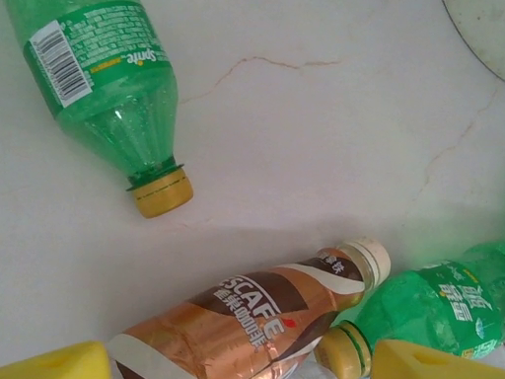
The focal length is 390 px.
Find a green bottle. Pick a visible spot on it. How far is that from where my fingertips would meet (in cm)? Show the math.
Where the fingertips would meet: pixel (239, 361), depth ≈ 9.4 cm
Green bottle: pixel (98, 61), depth ≈ 15.8 cm
Forward = object depth − fingertip depth = 15.8 − 9.4 = 6.4 cm
Right of the fingertips ≈ -5.7 cm
Down from the fingertips ≈ -9.8 cm
Total distance = √(forward² + right² + down²) = √(6.4² + (-5.7)² + (-9.8)²) = 13.0 cm
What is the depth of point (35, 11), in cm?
15.6
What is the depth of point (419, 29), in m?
0.29
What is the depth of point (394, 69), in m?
0.28
